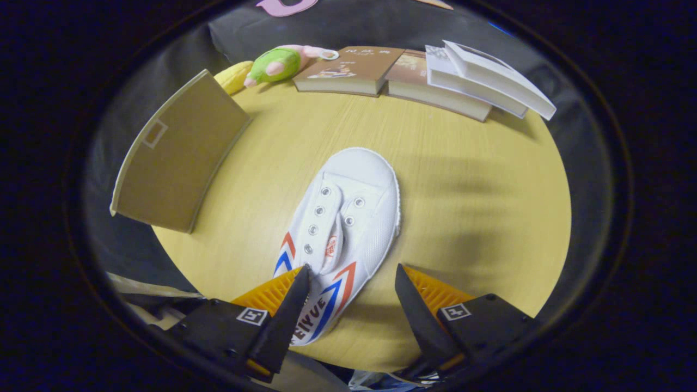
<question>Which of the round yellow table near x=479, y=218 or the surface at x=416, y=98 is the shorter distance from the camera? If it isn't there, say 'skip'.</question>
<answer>the round yellow table near x=479, y=218</answer>
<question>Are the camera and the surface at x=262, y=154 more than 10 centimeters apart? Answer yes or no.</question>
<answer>yes</answer>
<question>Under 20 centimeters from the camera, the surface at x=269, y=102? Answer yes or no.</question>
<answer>no</answer>
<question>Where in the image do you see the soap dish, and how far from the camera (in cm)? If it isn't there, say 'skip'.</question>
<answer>skip</answer>
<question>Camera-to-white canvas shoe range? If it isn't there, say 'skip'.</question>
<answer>about 15.3 centimeters</answer>
